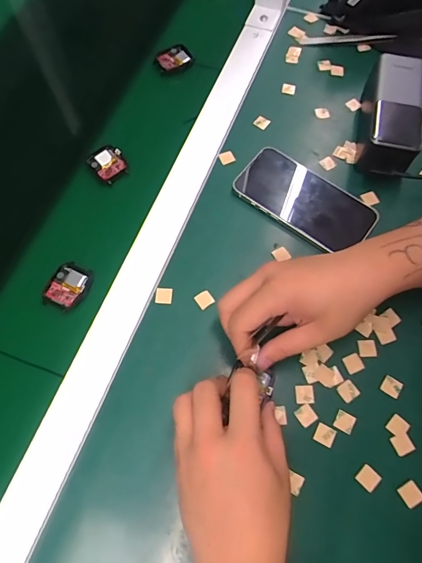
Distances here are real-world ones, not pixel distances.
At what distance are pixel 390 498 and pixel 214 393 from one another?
0.18 m

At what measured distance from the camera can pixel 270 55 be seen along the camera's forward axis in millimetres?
513

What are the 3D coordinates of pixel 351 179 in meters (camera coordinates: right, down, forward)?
(0.159, -0.115, 0.444)

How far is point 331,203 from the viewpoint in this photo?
417mm

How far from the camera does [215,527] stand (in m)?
0.26

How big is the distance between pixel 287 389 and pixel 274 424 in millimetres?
40

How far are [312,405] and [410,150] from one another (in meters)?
0.27

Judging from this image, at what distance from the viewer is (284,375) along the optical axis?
356mm

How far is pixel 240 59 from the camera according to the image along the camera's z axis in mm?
547

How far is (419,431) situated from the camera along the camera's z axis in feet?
1.12

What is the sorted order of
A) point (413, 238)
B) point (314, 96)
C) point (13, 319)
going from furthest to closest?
1. point (13, 319)
2. point (314, 96)
3. point (413, 238)

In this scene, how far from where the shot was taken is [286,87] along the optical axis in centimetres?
48.7

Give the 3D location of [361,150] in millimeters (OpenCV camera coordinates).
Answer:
(173, -151, 452)

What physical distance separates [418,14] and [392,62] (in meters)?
0.11

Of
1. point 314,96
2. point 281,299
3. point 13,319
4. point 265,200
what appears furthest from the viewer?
point 13,319

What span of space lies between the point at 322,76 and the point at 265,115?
0.10m

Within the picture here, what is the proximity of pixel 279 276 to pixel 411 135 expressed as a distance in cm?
22.8

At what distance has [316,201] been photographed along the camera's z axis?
418mm

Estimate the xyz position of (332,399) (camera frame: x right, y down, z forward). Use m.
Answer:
(0.108, 0.105, 0.349)

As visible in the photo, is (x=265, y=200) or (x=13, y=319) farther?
(x=13, y=319)

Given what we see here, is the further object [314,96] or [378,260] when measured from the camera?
[314,96]

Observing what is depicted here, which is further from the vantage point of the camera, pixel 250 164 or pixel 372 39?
pixel 372 39

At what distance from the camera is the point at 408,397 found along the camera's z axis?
0.35 m
